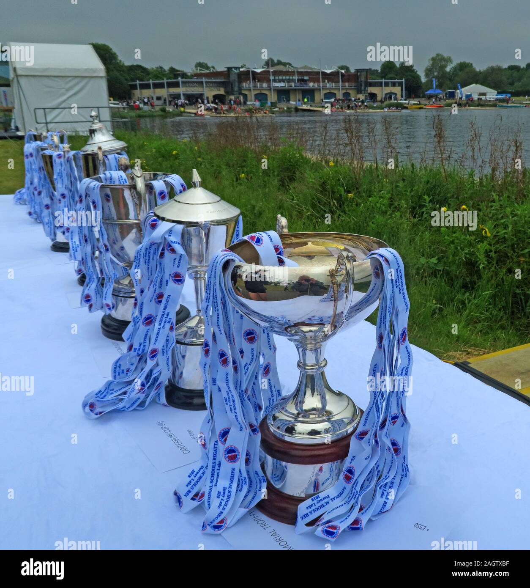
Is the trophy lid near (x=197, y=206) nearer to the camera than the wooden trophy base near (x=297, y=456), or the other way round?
wooden trophy base
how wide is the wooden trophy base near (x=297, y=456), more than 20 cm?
Nope
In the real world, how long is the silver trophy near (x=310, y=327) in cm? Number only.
35.2
